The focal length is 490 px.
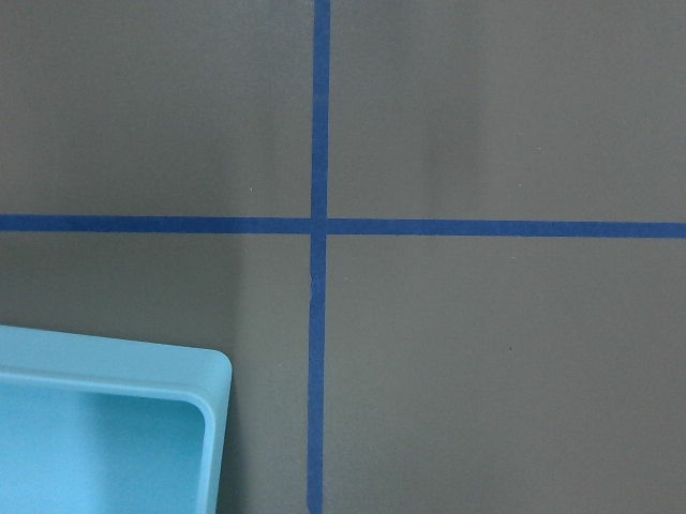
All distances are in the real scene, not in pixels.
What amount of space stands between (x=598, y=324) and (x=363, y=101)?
0.211 m

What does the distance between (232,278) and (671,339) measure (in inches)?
11.49

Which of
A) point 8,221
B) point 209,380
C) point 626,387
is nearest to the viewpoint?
point 209,380

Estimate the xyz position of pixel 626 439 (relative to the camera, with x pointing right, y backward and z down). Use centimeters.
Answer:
(19.0, -33.1, 12.4)

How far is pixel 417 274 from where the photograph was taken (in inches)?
12.43

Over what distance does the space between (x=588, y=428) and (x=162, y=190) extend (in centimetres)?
31.7

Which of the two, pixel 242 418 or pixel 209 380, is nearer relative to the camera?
pixel 209 380

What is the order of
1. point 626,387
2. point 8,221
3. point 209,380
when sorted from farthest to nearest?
point 626,387
point 8,221
point 209,380

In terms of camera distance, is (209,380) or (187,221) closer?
(209,380)

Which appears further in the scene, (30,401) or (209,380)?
(30,401)

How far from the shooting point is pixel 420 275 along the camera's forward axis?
31.6 centimetres

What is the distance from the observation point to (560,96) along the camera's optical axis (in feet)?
1.026

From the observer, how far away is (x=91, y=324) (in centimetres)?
30.6

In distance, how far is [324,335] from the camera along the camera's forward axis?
31.5cm

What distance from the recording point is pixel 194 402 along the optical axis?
0.687ft

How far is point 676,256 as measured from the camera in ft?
1.065

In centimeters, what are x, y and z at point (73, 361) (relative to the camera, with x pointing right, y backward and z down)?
(-13.1, -24.0, 5.2)

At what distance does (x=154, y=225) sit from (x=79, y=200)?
0.154 ft

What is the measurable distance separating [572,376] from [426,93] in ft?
0.681

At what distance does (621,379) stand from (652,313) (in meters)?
0.049

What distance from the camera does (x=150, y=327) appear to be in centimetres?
30.8

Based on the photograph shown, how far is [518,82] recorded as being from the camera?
1.019 feet

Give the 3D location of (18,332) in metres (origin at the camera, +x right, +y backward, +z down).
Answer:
(-0.189, -0.288, 0.045)
